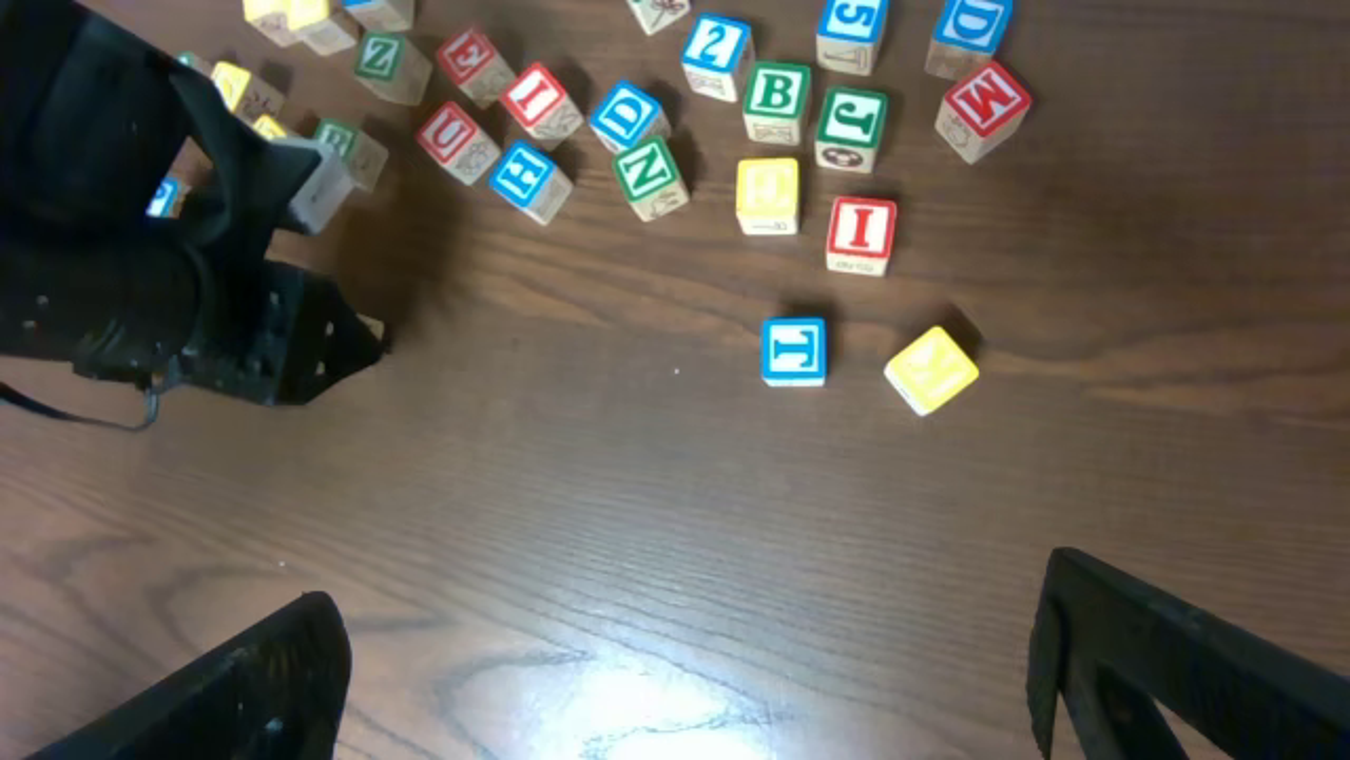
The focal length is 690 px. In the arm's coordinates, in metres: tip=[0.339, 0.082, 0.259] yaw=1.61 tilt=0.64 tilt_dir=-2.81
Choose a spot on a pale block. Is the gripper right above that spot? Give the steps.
Pale block: pixel (840, 41)
Going straight down, the gripper lands at: (781, 534)
Offset right in the image ≈ 0.039 m
Offset up in the image ≈ 0.247 m
Image right, in the arm's axes = (cos(yaw), sin(yaw)) = (cos(1.61), sin(1.61)) = (-0.039, 0.999)
Image up, in the arm's axes = (-sin(yaw), cos(yaw)) = (-0.999, -0.039)
Move = offset right × image right + offset up × image up = 0.039 × (-0.039, 0.999) + 0.247 × (-0.999, -0.039) = (-0.248, 0.029) m
Target = tip + move = (0.339, 0.082) + (-0.248, 0.029) = (0.091, 0.111) m
Length of the move = √((-0.248)² + 0.029²) = 0.250 m
Lined up (within 0.02 m)? 0.250 ≥ 0.02, so no
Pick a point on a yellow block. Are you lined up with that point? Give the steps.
Yellow block: pixel (931, 370)
Going straight down, the gripper lands at: (781, 534)
Offset right in the image ≈ 0.073 m
Offset up in the image ≈ 0.077 m
Image right, in the arm's axes = (cos(yaw), sin(yaw)) = (cos(1.61), sin(1.61)) = (-0.039, 0.999)
Image up, in the arm's axes = (-sin(yaw), cos(yaw)) = (-0.999, -0.039)
Move = offset right × image right + offset up × image up = 0.073 × (-0.039, 0.999) + 0.077 × (-0.999, -0.039) = (-0.080, 0.070) m
Target = tip + move = (0.339, 0.082) + (-0.080, 0.070) = (0.259, 0.152) m
Length of the move = √((-0.080)² + 0.070²) = 0.106 m
Lined up (within 0.02 m)? 0.106 ≥ 0.02, so no
